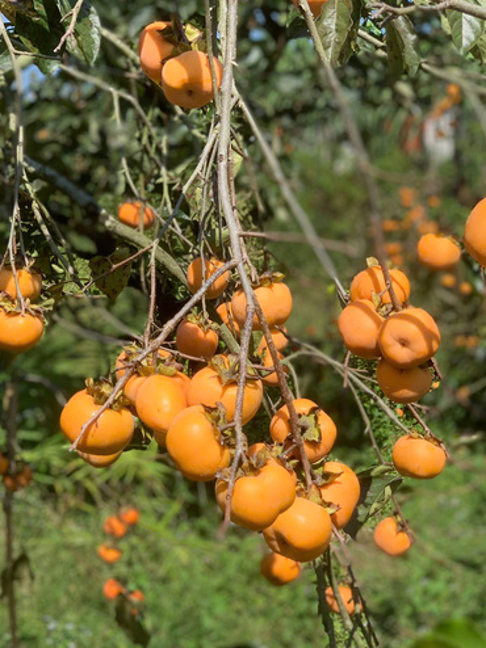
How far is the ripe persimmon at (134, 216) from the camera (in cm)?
170.4
